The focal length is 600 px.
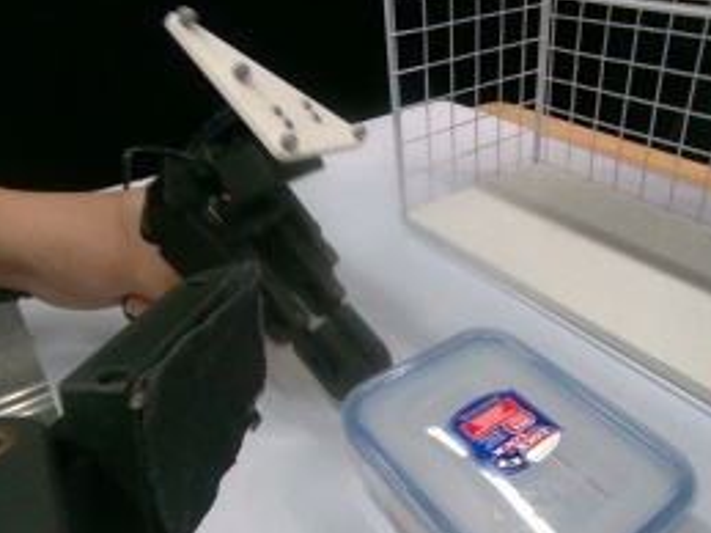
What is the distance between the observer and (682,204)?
0.425m

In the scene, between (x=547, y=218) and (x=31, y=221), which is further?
(x=547, y=218)

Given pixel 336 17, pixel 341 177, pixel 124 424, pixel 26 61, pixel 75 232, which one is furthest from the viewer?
pixel 336 17

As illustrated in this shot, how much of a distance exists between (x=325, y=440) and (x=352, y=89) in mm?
1089

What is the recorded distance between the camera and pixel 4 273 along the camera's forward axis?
0.330 meters

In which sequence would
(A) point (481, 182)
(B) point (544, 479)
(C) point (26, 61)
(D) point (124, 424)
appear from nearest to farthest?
(D) point (124, 424) < (B) point (544, 479) < (A) point (481, 182) < (C) point (26, 61)

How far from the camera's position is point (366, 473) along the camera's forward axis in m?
0.240

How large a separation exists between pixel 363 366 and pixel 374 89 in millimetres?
1110

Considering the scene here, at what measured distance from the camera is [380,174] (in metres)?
0.573

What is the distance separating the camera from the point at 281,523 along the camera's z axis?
264 mm

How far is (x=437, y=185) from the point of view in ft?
1.770

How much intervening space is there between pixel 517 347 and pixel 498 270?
132 mm

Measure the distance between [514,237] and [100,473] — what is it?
0.384 metres

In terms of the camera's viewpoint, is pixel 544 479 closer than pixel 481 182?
Yes

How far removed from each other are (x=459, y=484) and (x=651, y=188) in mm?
337

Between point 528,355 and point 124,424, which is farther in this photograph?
point 528,355

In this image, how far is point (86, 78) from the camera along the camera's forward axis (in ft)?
3.498

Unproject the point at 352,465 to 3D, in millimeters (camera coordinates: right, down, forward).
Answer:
(0, 94, 285)

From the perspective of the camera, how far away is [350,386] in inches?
11.16

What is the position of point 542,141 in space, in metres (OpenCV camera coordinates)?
(0.169, -0.113, 0.523)

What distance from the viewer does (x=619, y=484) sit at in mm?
199

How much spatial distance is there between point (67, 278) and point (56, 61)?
2.833ft

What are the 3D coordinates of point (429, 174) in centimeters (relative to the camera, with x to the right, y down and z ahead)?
(7.1, -8.7, 56.0)
